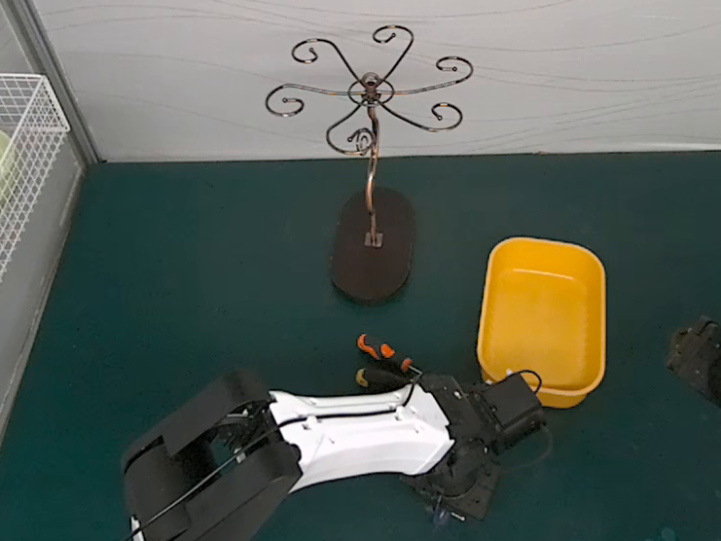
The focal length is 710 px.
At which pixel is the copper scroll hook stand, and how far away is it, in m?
(355, 131), 0.798 m
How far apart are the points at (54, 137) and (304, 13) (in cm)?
41.2
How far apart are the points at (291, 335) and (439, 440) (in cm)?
43.0
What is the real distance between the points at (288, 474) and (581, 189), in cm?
85.5
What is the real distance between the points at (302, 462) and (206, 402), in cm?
8.3
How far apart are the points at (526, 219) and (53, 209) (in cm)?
78.4
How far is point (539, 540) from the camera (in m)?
0.843
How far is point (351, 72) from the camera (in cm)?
89.7
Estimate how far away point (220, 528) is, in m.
0.457
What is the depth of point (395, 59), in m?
0.903
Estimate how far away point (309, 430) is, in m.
0.511
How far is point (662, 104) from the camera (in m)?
1.207
